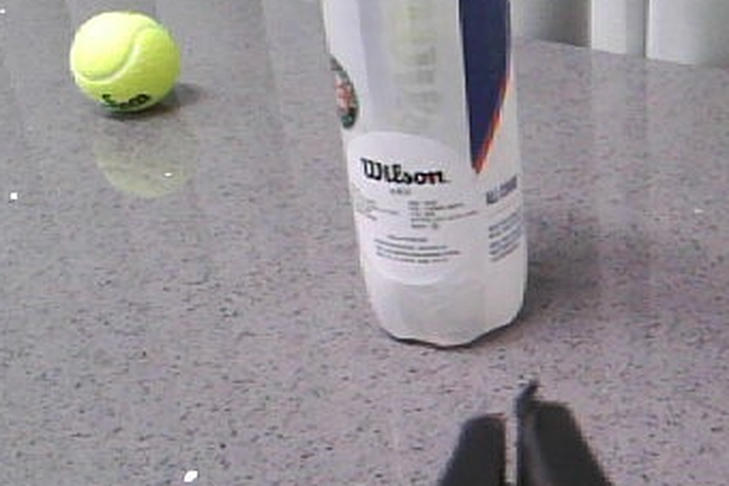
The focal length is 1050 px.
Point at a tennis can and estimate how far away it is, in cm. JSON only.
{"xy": [419, 82], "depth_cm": 39.2}
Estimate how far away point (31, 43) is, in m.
0.869
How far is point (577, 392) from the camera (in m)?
0.423
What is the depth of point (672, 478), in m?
0.377
